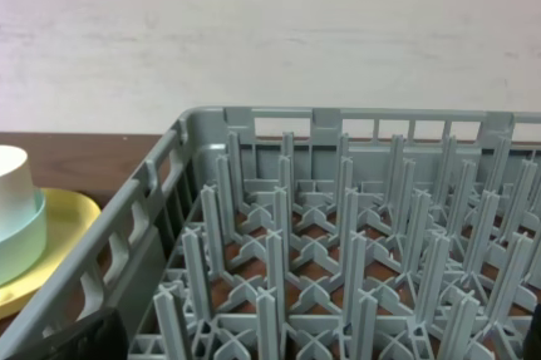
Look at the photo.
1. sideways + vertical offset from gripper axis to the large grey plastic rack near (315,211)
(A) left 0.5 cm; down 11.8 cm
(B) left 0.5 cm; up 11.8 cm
(A)
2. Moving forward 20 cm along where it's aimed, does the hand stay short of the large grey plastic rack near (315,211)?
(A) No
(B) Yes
(B)
